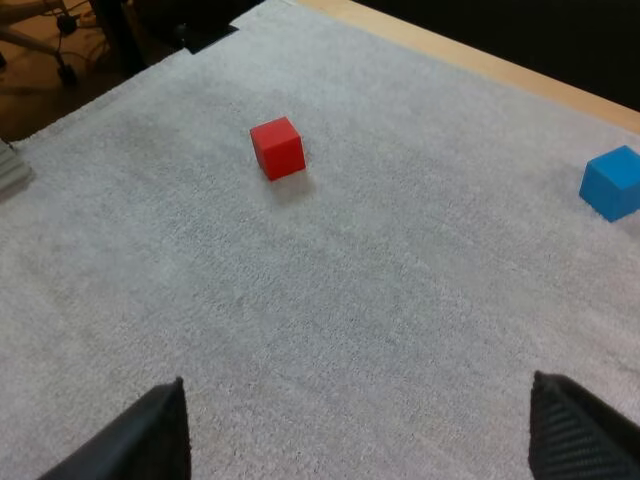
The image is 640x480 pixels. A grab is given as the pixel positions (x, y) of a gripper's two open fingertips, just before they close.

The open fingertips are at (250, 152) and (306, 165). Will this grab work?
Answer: Yes

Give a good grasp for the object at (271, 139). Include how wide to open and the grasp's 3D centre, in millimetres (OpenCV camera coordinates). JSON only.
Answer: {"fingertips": [[251, 167], [308, 145]], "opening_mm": 62, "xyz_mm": [-47, -92, 606]}

